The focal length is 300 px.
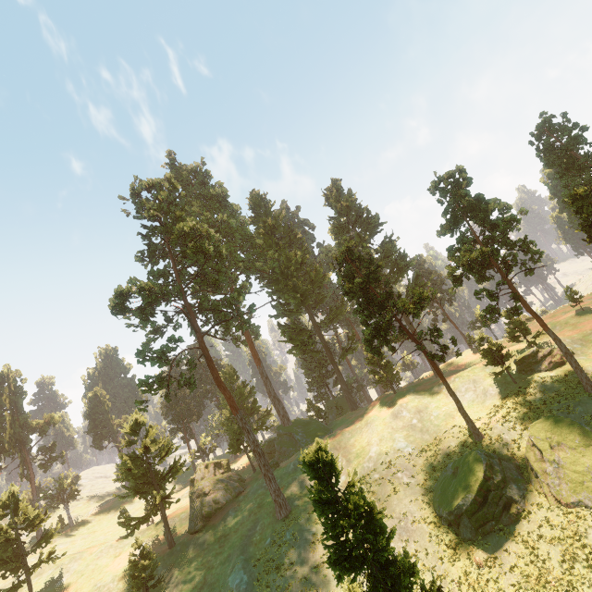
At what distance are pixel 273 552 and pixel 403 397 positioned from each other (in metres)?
24.6

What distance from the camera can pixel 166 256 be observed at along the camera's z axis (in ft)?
142

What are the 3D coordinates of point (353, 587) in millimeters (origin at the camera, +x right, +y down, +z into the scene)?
(3278, 16545, 16781)

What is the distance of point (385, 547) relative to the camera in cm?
1513

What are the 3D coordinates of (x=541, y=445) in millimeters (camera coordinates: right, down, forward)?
(18448, 11221, 22234)

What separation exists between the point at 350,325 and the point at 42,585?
207 feet

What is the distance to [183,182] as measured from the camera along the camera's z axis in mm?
59156

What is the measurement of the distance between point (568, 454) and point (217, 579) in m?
32.8

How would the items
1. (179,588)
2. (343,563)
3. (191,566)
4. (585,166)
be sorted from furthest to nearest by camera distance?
(585,166), (191,566), (179,588), (343,563)

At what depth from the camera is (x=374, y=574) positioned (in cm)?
1435

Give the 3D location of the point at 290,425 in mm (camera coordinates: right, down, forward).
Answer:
(-874, 22324, 50844)

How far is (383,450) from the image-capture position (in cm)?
3462

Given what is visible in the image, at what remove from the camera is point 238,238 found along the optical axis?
56.4m

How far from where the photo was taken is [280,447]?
47500 mm

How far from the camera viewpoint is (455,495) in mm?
23484

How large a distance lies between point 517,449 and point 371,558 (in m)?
18.8

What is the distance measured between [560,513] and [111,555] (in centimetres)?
5098

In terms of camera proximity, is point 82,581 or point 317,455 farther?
point 82,581

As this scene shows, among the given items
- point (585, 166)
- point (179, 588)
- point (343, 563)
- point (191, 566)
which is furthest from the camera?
point (585, 166)

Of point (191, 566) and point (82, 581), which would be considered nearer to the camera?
point (191, 566)

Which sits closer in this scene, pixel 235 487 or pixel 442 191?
pixel 442 191

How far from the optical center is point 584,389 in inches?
1024

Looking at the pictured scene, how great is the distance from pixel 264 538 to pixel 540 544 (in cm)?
2487
